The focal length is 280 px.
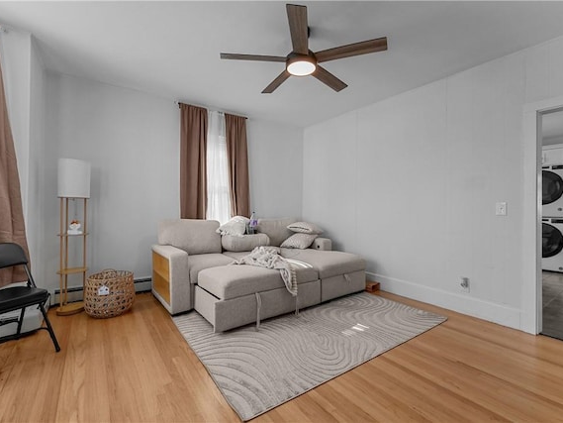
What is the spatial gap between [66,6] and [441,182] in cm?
380

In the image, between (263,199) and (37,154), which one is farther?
(263,199)

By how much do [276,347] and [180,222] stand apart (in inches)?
77.3

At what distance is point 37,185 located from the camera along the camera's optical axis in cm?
274

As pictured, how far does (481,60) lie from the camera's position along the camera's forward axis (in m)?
2.81

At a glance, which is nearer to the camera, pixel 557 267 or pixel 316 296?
pixel 316 296

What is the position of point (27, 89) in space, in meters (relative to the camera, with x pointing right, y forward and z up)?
(-2.21, 2.36, 1.06)

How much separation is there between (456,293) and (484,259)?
473mm

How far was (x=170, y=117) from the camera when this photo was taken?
3731mm

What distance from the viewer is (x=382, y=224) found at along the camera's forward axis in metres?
3.84

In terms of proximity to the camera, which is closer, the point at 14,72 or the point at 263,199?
the point at 14,72

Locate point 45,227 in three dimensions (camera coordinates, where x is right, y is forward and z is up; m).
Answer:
(-2.56, 2.94, -0.17)

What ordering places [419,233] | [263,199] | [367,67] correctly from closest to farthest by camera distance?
1. [367,67]
2. [419,233]
3. [263,199]

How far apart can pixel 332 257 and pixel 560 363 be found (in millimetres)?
2013

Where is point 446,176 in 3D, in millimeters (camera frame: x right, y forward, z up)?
(1848, 3182, 388)

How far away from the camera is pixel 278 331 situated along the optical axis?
8.09ft

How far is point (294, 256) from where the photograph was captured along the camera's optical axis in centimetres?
362

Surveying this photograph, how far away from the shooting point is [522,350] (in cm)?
224

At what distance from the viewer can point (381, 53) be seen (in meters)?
2.64

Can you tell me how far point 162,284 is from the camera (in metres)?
2.99

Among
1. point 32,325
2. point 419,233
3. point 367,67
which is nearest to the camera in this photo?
point 32,325

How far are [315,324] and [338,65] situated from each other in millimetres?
2557

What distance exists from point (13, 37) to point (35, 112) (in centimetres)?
60
